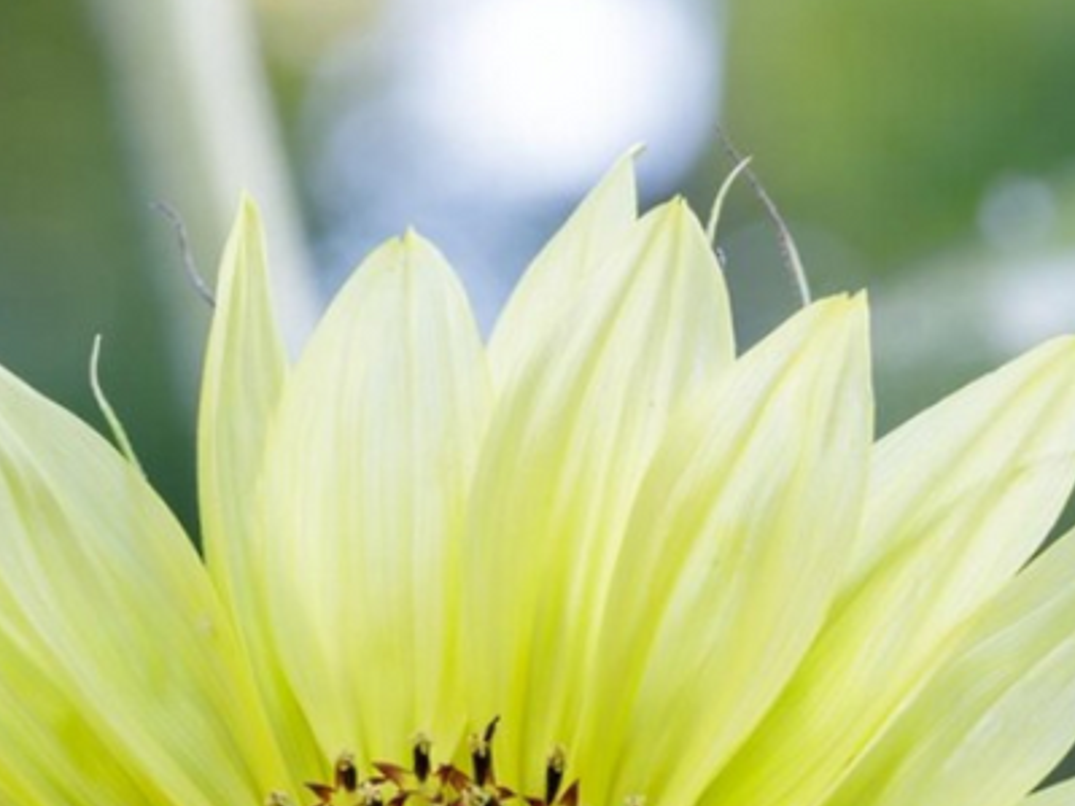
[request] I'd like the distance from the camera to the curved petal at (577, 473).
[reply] From where the picture was taken, the curved petal at (577, 473) is about 37.1 cm away.
